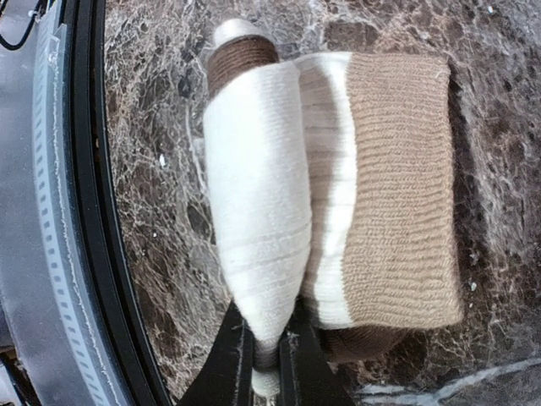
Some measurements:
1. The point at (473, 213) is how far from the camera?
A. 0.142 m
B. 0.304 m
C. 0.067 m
C
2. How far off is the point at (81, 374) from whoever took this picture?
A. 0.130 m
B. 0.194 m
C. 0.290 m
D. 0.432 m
B
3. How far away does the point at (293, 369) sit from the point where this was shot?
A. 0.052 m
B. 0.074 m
A
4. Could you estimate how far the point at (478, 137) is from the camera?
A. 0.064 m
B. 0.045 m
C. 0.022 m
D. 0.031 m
A
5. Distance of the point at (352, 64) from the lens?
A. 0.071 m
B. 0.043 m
A
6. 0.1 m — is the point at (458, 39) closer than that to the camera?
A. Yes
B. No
A
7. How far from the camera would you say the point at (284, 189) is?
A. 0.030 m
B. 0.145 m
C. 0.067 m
C
